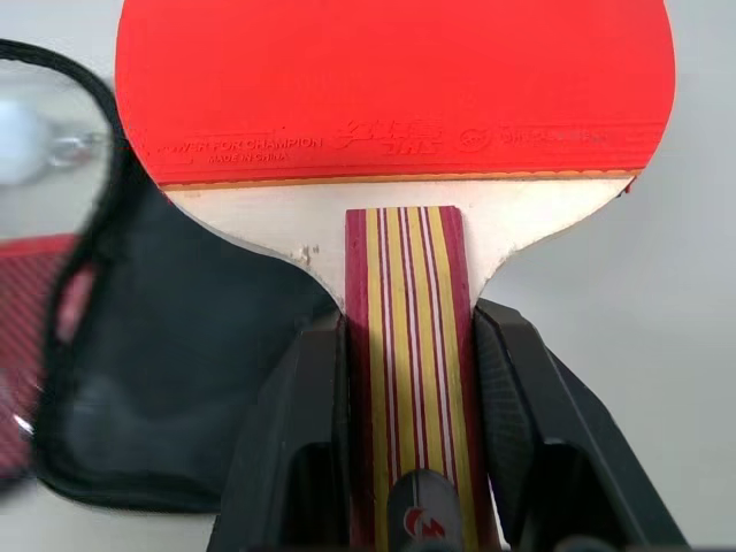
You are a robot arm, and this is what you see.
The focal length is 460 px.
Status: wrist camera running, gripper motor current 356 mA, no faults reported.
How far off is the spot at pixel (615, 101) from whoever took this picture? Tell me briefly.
111 mm.
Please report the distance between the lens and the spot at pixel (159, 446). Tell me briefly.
The spot at pixel (159, 446) sits about 180 mm away.
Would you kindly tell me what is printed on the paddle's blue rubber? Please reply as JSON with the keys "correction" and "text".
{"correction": "The rubber in view is red, not blue, and its lettering is raised rather than printed.", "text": "MADE IN CHINA is among the lettering"}
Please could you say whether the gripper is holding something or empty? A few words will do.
Closed around a paddle's handle
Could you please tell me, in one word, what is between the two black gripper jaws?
Handle
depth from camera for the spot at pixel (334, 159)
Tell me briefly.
Around 108 mm.
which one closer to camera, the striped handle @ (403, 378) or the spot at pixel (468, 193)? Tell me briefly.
Closer: the striped handle @ (403, 378)
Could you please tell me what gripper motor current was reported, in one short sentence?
The reported gripper motor current is 356 mA.
